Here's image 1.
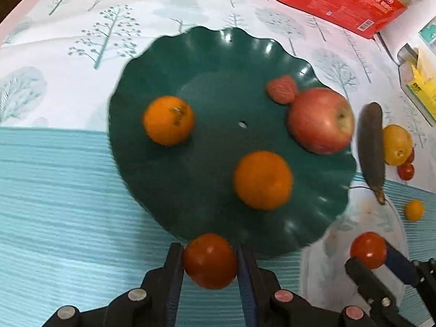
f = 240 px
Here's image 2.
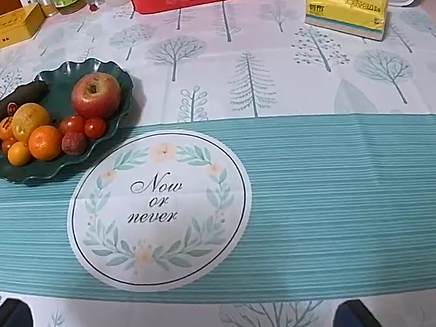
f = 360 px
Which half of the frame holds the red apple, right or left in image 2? Left
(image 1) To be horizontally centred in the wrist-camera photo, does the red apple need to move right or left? Left
